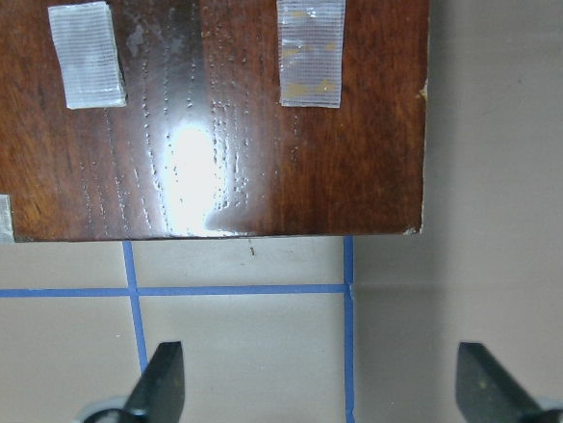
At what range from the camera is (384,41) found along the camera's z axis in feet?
0.732

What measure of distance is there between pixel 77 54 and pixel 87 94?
0.068ft

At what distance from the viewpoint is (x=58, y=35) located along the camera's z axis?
23.3cm

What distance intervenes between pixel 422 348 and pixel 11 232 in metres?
0.416

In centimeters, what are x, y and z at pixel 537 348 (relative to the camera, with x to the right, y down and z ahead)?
(27.7, 14.8, 48.8)

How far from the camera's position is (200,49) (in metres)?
0.231

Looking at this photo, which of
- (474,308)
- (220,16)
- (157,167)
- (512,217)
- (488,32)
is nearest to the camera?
(220,16)

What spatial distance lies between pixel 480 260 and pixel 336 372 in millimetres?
201

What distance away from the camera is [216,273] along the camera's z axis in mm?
494

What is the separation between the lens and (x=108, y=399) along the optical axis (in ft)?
1.812

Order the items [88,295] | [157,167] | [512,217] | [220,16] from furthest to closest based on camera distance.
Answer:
1. [88,295]
2. [512,217]
3. [157,167]
4. [220,16]

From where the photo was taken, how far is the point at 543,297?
1.544 feet

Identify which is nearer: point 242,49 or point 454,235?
point 242,49

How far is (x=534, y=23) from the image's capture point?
400 mm

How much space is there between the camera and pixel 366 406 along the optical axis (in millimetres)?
525

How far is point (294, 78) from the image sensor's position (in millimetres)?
230

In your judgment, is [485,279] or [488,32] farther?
[485,279]

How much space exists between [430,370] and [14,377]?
0.500 m

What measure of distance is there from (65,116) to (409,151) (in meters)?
0.186

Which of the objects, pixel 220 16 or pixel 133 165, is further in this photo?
pixel 133 165

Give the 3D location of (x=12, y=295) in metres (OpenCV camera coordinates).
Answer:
(-0.314, 0.098, 0.523)

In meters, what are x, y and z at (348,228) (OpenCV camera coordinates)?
(0.037, 0.010, 0.249)
